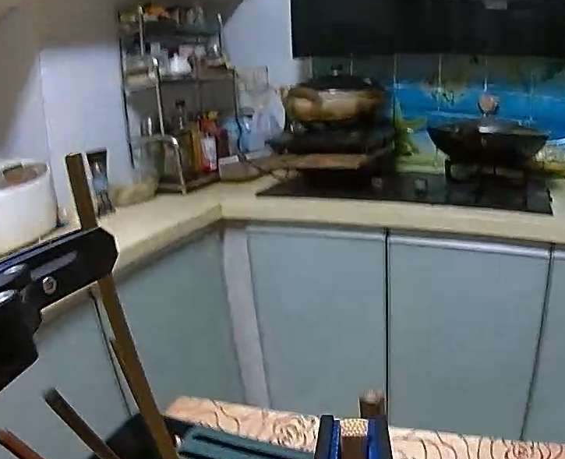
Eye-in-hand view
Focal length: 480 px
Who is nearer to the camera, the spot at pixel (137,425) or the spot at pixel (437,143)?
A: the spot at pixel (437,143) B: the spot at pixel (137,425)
B
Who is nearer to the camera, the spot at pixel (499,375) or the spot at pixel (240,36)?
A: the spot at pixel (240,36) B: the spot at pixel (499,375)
B
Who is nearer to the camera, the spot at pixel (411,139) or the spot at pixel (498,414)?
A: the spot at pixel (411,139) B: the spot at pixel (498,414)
B
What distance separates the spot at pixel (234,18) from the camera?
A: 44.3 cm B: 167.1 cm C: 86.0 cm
B
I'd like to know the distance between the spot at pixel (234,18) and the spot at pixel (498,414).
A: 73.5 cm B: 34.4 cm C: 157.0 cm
C
